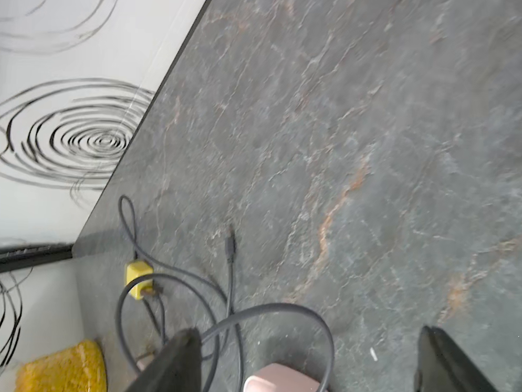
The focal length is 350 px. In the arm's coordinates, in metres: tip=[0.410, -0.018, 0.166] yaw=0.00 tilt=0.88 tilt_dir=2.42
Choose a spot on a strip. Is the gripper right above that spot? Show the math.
Strip: at (297, 388)
Spot straight below the gripper: (490, 252)
Offset right in the picture ≈ -0.151 m
Offset up in the picture ≈ -0.124 m
Picture right, in the arm's axes = (cos(yaw), sin(yaw)) = (cos(0.00), sin(0.00)) = (1.000, 0.000)
Picture up, in the arm's axes = (-sin(yaw), cos(yaw)) = (0.000, 1.000)
Move = offset right × picture right + offset up × picture up = -0.151 × (1.000, 0.000) + (-0.124) × (0.000, 1.000) = (-0.151, -0.124) m
Goal = tip + move = (0.410, -0.018) + (-0.151, -0.124) = (0.259, -0.142) m
Length of the move = √((-0.151)² + (-0.124)²) = 0.195 m
Lined up (within 0.02 m)? 0.195 ≥ 0.02, so no
